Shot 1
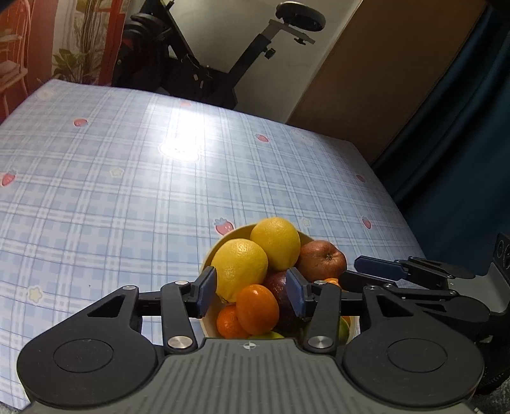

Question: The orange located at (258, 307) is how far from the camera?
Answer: 17.2 cm

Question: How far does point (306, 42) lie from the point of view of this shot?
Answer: 85.1 cm

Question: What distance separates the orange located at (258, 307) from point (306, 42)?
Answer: 109.8 cm

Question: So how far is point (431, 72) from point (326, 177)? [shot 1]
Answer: 49.7 cm

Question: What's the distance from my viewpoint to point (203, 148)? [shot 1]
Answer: 34.6 cm

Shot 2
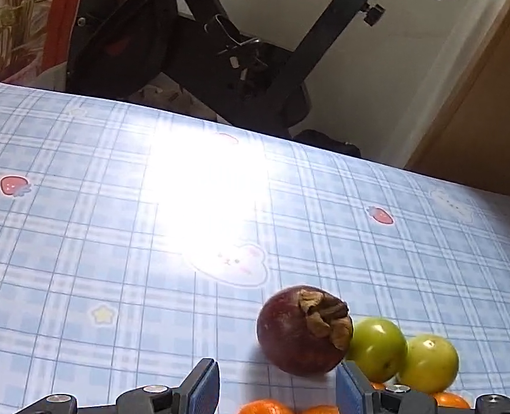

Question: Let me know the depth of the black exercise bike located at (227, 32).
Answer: 83.1 cm

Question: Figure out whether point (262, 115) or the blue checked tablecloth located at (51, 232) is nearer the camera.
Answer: The blue checked tablecloth located at (51, 232)

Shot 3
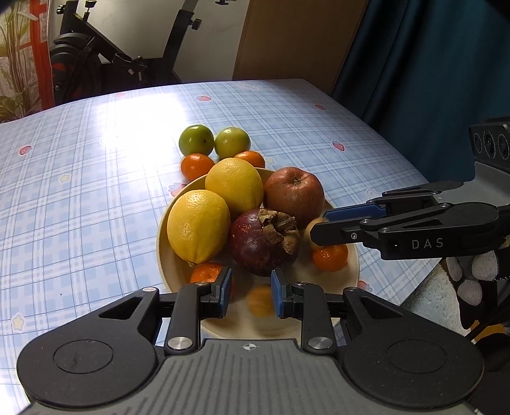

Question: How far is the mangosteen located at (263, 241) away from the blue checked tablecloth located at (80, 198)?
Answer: 20.3 cm

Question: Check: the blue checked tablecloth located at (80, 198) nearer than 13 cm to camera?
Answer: No

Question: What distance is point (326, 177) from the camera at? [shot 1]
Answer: 44.6 cm

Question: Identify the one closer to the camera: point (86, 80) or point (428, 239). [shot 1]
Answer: Point (428, 239)

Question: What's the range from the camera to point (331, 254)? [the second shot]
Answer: 33.4 cm

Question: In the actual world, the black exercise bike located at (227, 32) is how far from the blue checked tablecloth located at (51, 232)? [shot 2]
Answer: 67.1 cm

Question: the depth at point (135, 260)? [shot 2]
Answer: 27.4 cm

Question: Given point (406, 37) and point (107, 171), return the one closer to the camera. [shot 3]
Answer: Point (107, 171)

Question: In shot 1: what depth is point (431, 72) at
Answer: 45.8 cm

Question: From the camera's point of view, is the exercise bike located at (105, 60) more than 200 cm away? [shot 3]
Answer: No

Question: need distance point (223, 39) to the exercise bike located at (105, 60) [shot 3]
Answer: 57.0 cm

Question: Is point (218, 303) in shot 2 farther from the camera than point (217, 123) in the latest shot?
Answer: No

